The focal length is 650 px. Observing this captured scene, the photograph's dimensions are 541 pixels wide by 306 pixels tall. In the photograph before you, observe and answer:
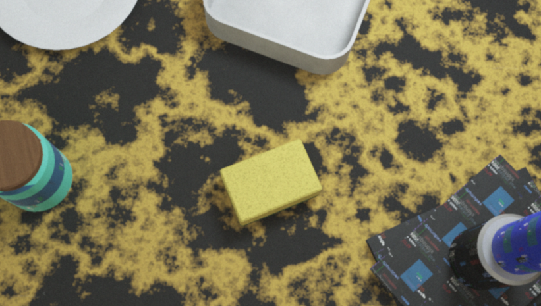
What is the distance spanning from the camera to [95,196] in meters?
0.805

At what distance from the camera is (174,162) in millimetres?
819

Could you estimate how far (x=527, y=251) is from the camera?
582mm

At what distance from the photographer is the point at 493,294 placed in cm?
76.5

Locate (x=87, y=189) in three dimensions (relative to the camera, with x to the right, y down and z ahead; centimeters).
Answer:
(-22.9, 4.5, 80.7)

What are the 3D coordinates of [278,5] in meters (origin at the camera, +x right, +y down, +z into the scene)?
(0.011, -0.200, 0.876)

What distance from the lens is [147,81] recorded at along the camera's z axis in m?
0.846

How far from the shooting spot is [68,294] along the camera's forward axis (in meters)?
0.773

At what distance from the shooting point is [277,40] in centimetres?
80.8

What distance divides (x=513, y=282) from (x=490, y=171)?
181mm

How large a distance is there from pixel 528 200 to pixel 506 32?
0.237m

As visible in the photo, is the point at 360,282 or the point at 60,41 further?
the point at 60,41

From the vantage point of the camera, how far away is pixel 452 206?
79.0 centimetres

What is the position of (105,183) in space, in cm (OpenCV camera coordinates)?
(-20.7, 3.9, 80.9)

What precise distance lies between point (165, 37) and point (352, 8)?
10.05 inches

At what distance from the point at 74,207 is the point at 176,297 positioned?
6.68 inches

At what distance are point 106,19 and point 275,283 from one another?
0.408 metres

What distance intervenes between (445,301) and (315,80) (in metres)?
0.320

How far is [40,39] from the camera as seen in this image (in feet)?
2.760

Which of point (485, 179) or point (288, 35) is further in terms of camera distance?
point (288, 35)
